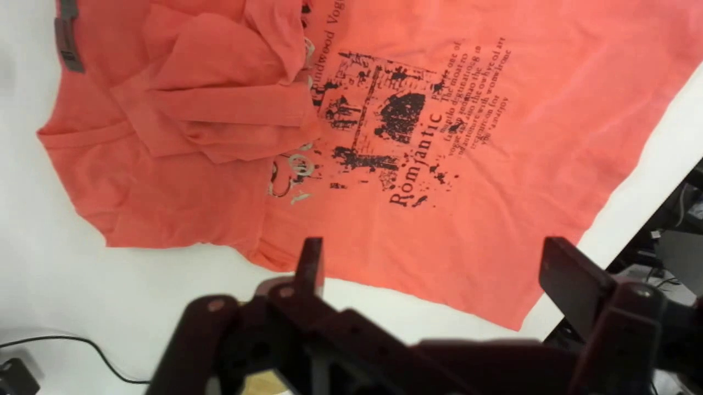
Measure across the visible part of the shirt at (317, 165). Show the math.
Real size ≈ 56.8 cm
Endpoints: (53, 165), (635, 165)
Size in pixels = 635 - 53 = 582 px
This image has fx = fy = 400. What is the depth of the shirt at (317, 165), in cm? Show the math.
Distance from the camera = focal length * real size / size in pixels = 400 * 56.8 / 582 = 39.0 cm
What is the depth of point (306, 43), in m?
0.343
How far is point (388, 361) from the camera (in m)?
0.082
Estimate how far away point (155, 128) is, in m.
0.368
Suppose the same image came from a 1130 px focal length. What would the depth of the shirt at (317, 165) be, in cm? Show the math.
Distance from the camera = focal length * real size / size in pixels = 1130 * 56.8 / 582 = 110.3 cm
